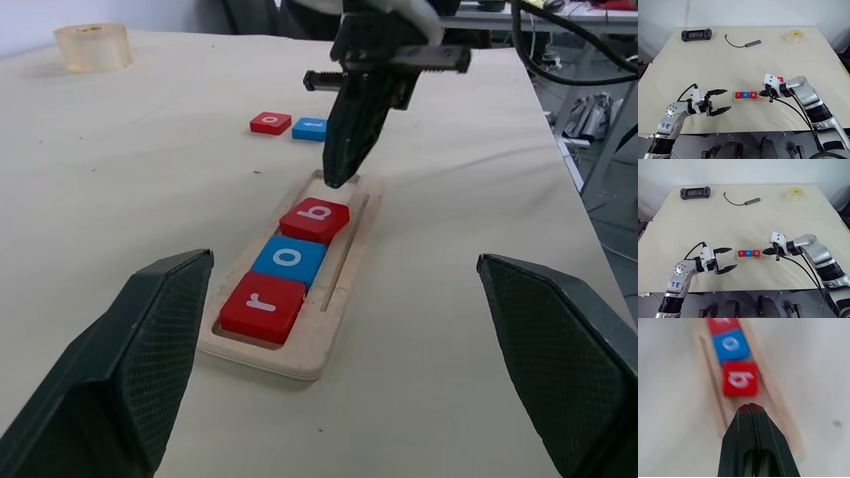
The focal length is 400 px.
(1) how far between the long pale wooden tray at (344, 289) and the blue block at (311, 128)
Round it.
Solution: 0.21 m.
(2) Could you estimate how far the blue block at (311, 128) is from the camera? Round it.
Solution: 0.36 m.
(3) What depth would a depth sensor at the camera report for point (350, 298)? Round it.
Solution: 0.21 m.
(4) Give the depth of the long pale wooden tray at (344, 289) relative to the camera. Round it.
Solution: 0.20 m.
(5) Estimate how far from the lens point (420, 206) is. Round it.
Solution: 0.28 m.
